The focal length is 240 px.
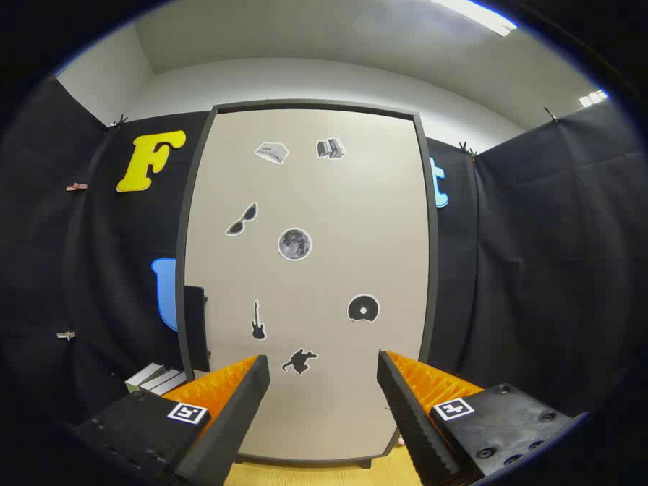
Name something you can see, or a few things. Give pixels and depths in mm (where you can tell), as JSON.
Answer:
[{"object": "cabinet door", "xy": [317, 201], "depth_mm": 314}, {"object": "light wooden table", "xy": [317, 484]}]

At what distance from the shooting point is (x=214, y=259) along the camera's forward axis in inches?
11.61

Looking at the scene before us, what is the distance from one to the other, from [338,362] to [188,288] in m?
0.24

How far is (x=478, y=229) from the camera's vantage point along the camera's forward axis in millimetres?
954

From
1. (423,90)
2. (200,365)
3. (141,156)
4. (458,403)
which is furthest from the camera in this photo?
(423,90)

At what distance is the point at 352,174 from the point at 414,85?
1563 millimetres

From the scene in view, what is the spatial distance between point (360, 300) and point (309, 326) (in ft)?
0.26

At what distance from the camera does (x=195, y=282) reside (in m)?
0.29

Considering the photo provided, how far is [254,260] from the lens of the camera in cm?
29.9

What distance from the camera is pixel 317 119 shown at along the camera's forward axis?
328 millimetres

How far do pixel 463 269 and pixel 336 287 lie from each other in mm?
884

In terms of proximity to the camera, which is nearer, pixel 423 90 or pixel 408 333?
pixel 408 333

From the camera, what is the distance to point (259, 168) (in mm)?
314

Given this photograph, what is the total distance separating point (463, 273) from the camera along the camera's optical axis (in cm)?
93.2

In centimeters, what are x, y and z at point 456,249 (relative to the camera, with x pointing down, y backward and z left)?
(2.8, -94.5, -59.3)

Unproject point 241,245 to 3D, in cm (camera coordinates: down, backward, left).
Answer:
(0.3, -30.0, 10.8)

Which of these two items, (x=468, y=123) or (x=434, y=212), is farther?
(x=468, y=123)

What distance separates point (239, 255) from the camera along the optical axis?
11.74 inches
